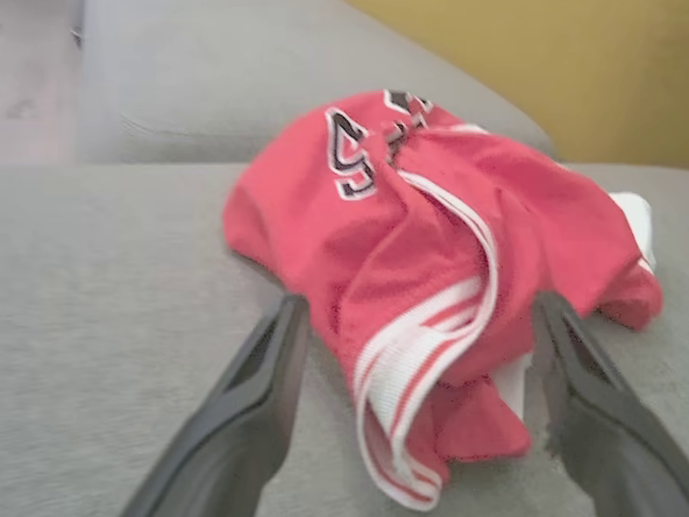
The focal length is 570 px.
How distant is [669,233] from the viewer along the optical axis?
1.306ft

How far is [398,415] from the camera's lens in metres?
0.16

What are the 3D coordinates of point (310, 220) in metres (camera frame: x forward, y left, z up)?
(0.241, 0.014, 0.016)

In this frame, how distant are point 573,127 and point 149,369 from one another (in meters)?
0.72

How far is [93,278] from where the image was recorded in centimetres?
26.1

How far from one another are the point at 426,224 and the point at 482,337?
0.148 ft

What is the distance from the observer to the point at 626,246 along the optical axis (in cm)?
23.8

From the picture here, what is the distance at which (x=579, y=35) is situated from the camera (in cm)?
75.6

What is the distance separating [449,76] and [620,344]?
2.254 feet

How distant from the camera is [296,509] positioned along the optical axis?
177mm

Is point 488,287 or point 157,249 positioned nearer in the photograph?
point 488,287

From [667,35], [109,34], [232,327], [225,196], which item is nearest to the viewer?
[232,327]

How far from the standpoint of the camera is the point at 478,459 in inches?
7.85

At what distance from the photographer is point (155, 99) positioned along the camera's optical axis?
598mm

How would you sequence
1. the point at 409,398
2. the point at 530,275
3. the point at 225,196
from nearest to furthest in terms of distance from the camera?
the point at 409,398 < the point at 530,275 < the point at 225,196

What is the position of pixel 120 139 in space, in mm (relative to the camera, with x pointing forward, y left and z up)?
(571, 211, 114)

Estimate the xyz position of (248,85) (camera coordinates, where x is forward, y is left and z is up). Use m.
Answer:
(0.636, 0.102, 0.188)

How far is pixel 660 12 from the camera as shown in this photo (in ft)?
2.13

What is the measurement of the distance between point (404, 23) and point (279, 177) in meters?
1.07

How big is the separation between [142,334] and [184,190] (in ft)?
0.46

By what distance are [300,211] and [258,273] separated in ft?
0.15

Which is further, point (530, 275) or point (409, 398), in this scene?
point (530, 275)

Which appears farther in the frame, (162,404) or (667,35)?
(667,35)
